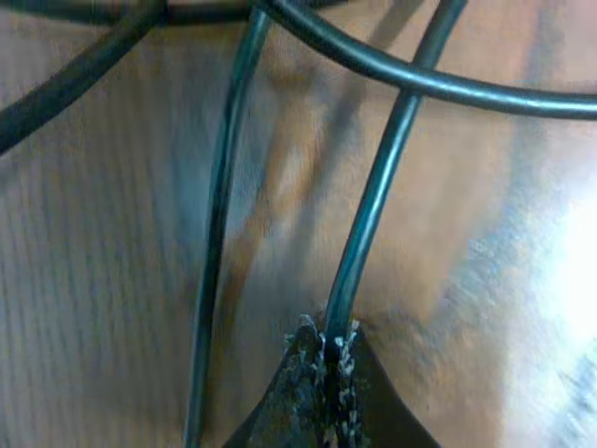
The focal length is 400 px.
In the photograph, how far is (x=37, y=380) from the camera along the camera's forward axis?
129 mm

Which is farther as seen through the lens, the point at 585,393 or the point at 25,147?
the point at 25,147

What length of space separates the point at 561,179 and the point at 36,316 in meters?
0.149

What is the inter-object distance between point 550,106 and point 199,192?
8.4 centimetres

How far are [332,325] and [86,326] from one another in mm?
78

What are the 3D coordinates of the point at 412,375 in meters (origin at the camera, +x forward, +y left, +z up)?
(0.096, -0.028, -0.037)

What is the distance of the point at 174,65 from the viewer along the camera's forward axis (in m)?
0.109

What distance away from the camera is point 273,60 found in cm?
10.1

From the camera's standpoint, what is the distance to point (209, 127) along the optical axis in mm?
107

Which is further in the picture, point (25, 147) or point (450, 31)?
point (25, 147)

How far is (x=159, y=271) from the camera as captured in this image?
0.114 metres

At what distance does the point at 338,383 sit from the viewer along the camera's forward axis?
2.75 inches

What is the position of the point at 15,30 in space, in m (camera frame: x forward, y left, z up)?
(0.123, 0.083, 0.057)

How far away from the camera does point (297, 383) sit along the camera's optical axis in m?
0.068

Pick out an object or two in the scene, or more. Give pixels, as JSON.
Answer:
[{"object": "thicker cord", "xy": [491, 95]}]

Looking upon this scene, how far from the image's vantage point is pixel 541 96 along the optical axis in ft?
0.257

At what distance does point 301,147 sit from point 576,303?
7.2 centimetres
